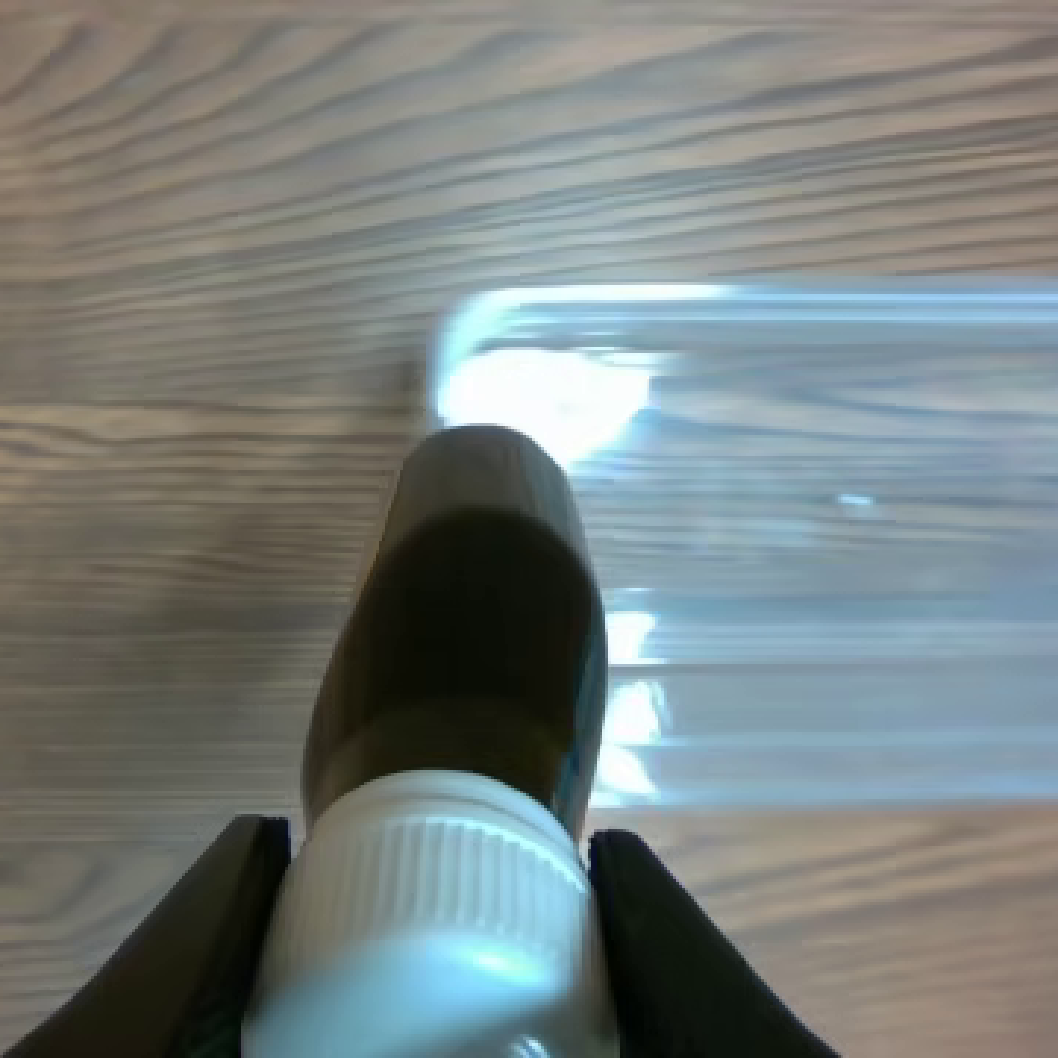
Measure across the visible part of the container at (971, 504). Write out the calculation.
Actual span ≈ 19.1 cm
Opposite edges: (899, 283), (899, 800)
Apparent span = 800 - 283 = 517 px
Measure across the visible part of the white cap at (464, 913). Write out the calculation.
Actual span ≈ 2.5 cm
Opposite edges: (274, 913), (592, 913)
Apparent span = 592 - 274 = 318 px
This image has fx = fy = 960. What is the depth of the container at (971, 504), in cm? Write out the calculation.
Depth = focal length · actual span / apparent span = 960 · 19.1 / 517 = 35.5 cm
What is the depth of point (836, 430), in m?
0.34
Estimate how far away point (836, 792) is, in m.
0.36
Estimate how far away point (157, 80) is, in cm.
30.7
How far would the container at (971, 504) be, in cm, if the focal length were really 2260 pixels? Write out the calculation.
Depth = focal length · actual span / apparent span = 2260 · 19.1 / 517 = 83.5 cm
